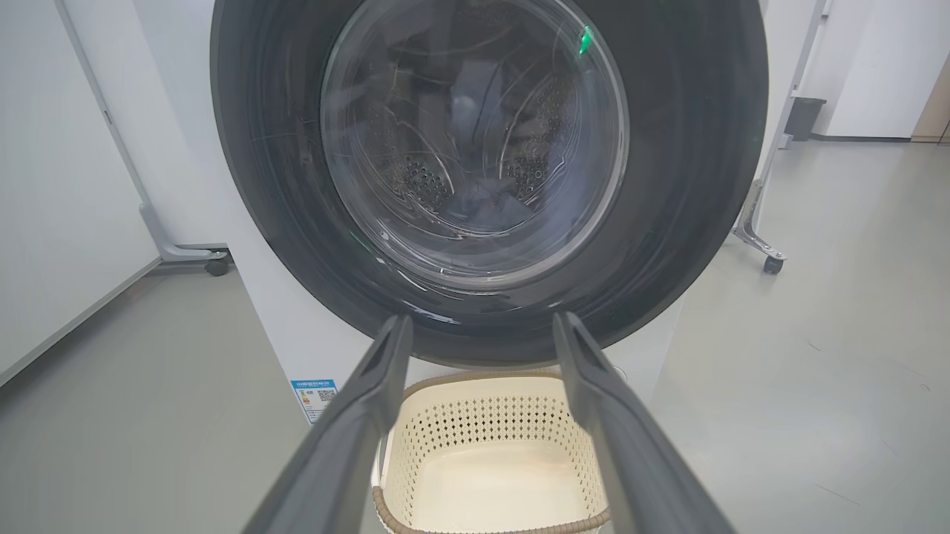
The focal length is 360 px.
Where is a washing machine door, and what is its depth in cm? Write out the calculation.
Location: (689, 185)
Edges: (235, 183), (749, 183)
Size in pixels = 749 - 235 = 514 px
True size ~ 43.5 cm
Depth = focal length * true size / size in pixels = 360 * 43.5 / 514 = 30.5 cm
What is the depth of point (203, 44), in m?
0.285
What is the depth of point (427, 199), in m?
0.407
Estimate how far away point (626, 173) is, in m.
0.353
